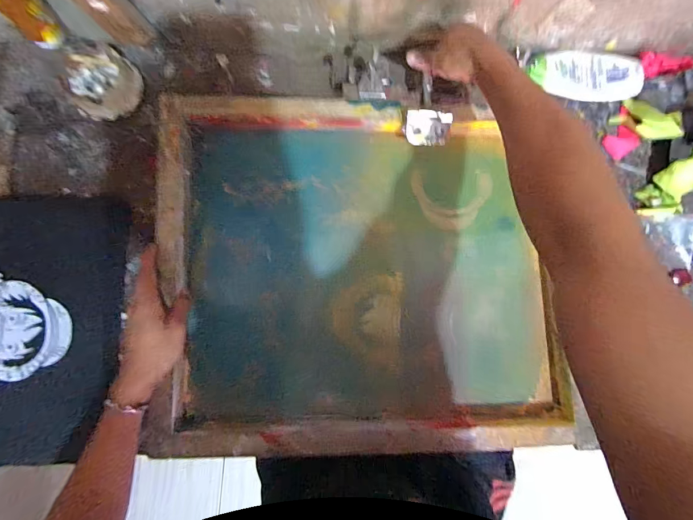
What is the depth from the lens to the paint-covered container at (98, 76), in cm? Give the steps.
Opposite edges: (61, 81), (143, 81)
Physical size parallel to the image plane: about 11.3 cm
Size in the image = 143 - 61 = 82 px
Focal length: about 360 px
Depth = focal length * physical size / size in the image = 360 * 11.3 / 82 = 49.6 cm
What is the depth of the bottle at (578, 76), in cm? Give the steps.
Opposite edges: (526, 71), (644, 82)
Physical size parallel to the image plane: about 17.5 cm
Size in the image = sqrt((644 - 526)^2 + (82 - 71)^2) = 119 px
Depth = focal length * physical size / size in the image = 360 * 17.5 / 119 = 52.9 cm
